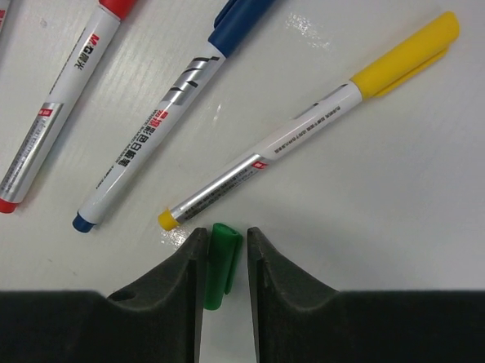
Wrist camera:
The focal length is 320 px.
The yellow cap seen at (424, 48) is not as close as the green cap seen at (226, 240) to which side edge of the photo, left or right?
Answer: left
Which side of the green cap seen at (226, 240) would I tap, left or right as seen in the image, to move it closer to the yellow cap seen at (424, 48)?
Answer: left
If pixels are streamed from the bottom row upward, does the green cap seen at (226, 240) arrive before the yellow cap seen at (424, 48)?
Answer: yes
